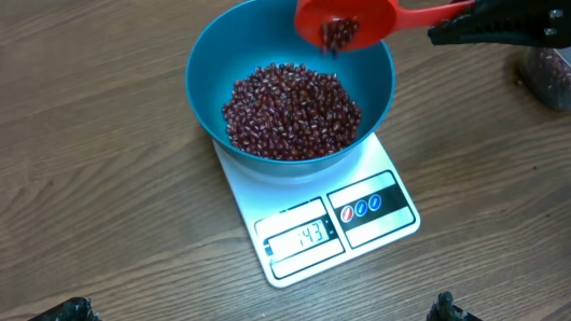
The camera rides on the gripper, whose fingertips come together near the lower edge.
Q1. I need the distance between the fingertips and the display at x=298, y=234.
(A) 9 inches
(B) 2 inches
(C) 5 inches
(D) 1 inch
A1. A

